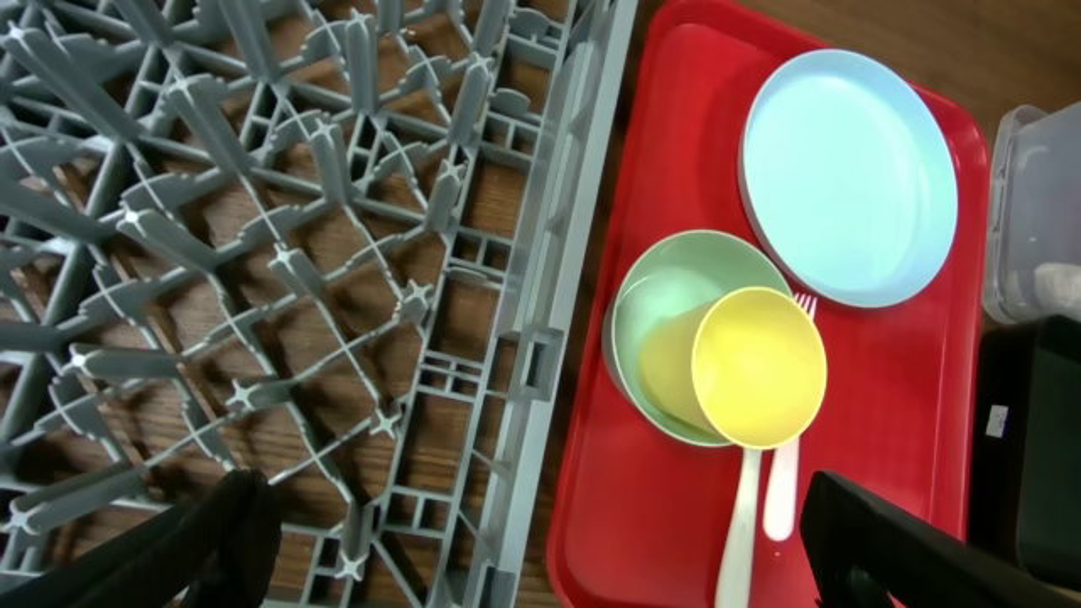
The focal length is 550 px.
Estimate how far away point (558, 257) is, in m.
0.236
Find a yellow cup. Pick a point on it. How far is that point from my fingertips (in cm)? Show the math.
Where the fingertips would meet: pixel (536, 499), depth ≈ 9.5 cm
Yellow cup: pixel (733, 357), depth ≈ 32.0 cm
Forward = object depth - fingertip depth = 32.0 - 9.5 = 22.5 cm
Right of the fingertips ≈ 11.3 cm
Down from the fingertips ≈ -0.4 cm
Total distance = √(forward² + right² + down²) = √(22.5² + 11.3² + (-0.4)²) = 25.2 cm
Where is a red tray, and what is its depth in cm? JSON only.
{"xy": [647, 487], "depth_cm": 33.2}
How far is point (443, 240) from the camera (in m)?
0.311
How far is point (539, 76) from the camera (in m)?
0.342
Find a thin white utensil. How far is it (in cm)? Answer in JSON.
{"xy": [779, 512], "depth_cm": 34.5}
